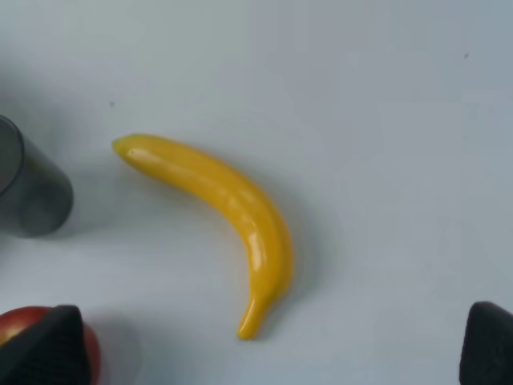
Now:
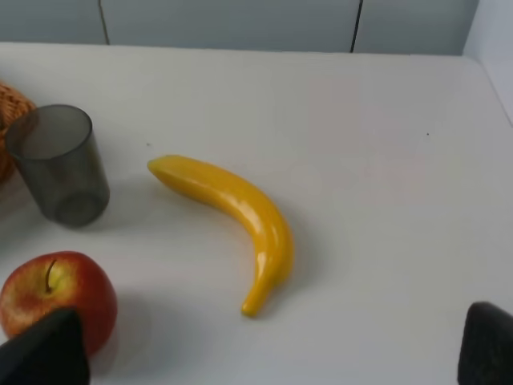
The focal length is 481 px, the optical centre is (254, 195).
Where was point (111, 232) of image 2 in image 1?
[82, 237]
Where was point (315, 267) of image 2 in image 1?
[319, 265]
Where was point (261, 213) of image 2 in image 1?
[252, 216]
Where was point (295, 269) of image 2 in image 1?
[296, 269]
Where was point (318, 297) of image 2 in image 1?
[323, 303]
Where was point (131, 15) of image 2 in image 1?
out of view
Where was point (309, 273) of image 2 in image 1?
[312, 272]
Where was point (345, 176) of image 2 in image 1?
[353, 131]
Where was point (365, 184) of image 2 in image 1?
[378, 141]
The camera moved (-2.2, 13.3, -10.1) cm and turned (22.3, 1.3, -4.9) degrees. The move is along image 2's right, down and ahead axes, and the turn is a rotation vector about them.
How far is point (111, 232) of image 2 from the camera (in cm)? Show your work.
Same point in image 1: (82, 237)
Lens distortion: small
Without the rotation = (82, 237) rotated by (-22.3, -1.3, 4.9) degrees = (37, 426)
Parallax in y = 426 − 232 = 194 px
Pixels from centre = 426 − 195 = 231 px
Depth = (focal length × move down − pixels from centre × move ahead) ÷ parallax = (481 × 13.3 − 231 × (-10.1)) ÷ 194 = (6397.3 − (-2333.1)) ÷ 194 = 8730.4 ÷ 194 = 45.0 cm
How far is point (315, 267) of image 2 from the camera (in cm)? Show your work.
Same point in image 1: (319, 265)
Lens distortion: small
Without the rotation = (319, 265) rotated by (-22.3, -1.3, 4.9) degrees = (301, 485)
Parallax in y = 485 − 267 = 218 px
Pixels from centre = 485 − 195 = 290 px
Depth = (focal length × move down − pixels from centre × move ahead) ÷ parallax = (481 × 13.3 − 290 × (-10.1)) ÷ 218 = (6397.3 − (-2929)) ÷ 218 = 9326.3 ÷ 218 = 42.8 cm
